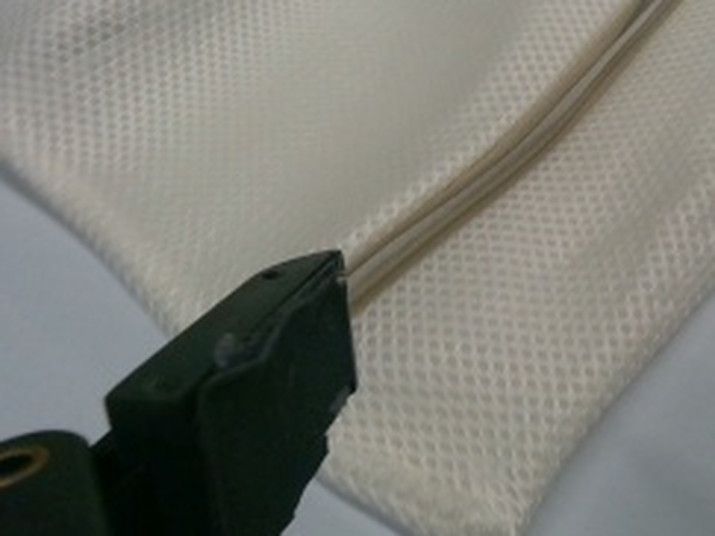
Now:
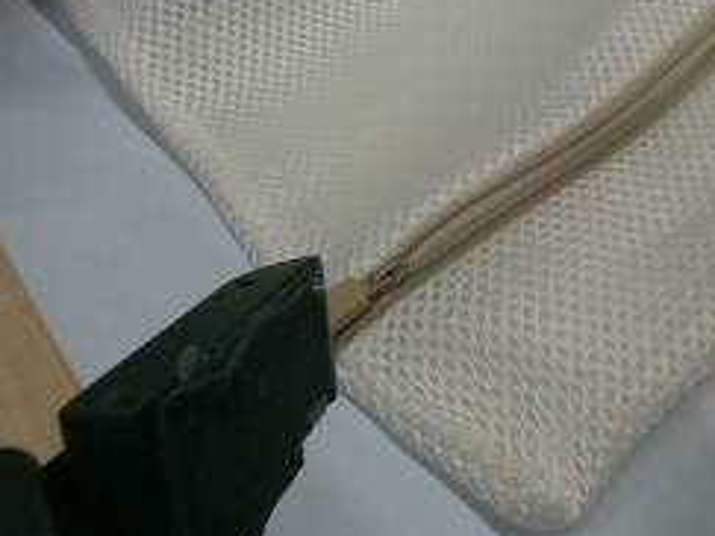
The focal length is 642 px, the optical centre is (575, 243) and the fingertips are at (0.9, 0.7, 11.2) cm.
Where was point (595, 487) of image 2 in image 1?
[530, 508]
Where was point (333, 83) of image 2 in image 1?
[227, 128]
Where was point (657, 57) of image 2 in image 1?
[552, 83]
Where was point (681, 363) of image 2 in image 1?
[598, 380]
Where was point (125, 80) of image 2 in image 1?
out of view
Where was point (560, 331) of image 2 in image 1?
[482, 362]
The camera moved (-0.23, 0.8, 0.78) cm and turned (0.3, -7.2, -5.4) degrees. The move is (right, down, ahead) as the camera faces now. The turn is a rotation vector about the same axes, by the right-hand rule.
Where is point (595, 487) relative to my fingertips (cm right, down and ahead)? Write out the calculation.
Match in image 1: (530, 508)
Lens distortion: small
Without the rotation = (530, 508) rotated by (-0.3, 7.2, 5.4) degrees = (586, 509)
Shift in y = 509 - 487 = 22 px
Pixels from centre = 509 - 243 = 266 px
Depth = (focal length × move down - pixels from centre × move ahead) / shift = (642 × 0.8 - 266 × 0.78) / 22 = (513.6 - 207.48) / 22 = 306.12 / 22 = 13.9 cm
Right of the camera = (x - centre x) × depth / focal length = (595 - 575) × 13.9 / 642 = 0.4 cm
Down from the camera = (y - centre y) × depth / focal length = (487 - 243) × 13.9 / 642 = 5.3 cm
Offset = (right, down, depth) - fingertips = (0.4, 5.3, 13.9) - (0.9, 0.7, 11.2) = (-0.5, 4.6, 2.7) cm
Between the fingers? no
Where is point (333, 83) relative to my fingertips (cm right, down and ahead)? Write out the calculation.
Match in image 1: (227, 128)
Lens distortion: small
Without the rotation = (227, 128) rotated by (-0.3, 7.2, 5.4) degrees = (337, 111)
Shift in y = 111 - 83 = 28 px
Pixels from centre = 111 - 243 = -132 px
Depth = (focal length × move down - pixels from centre × move ahead) / shift = (642 × 0.8 - (-132) × 0.78) / 28 = (513.6 - (-102.96)) / 28 = 616.56 / 28 = 22.0 cm
Right of the camera = (x - centre x) × depth / focal length = (333 - 575) × 22.0 / 642 = -8.3 cm
Down from the camera = (y - centre y) × depth / focal length = (83 - 243) × 22.0 / 642 = -5.5 cm
Offset = (right, down, depth) - fingertips = (-8.3, -5.5, 22.0) - (0.9, 0.7, 11.2) = (-9.2, -6.2, 10.8) cm
Between the fingers? no
